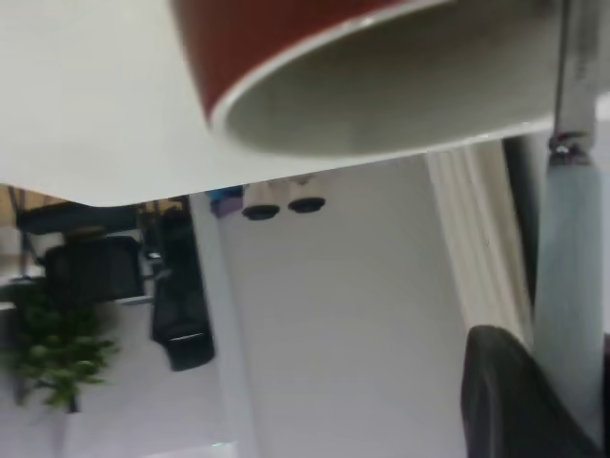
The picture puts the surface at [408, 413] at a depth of 159 centimetres.
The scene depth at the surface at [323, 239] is 159 centimetres.
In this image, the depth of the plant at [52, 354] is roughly 521 centimetres.
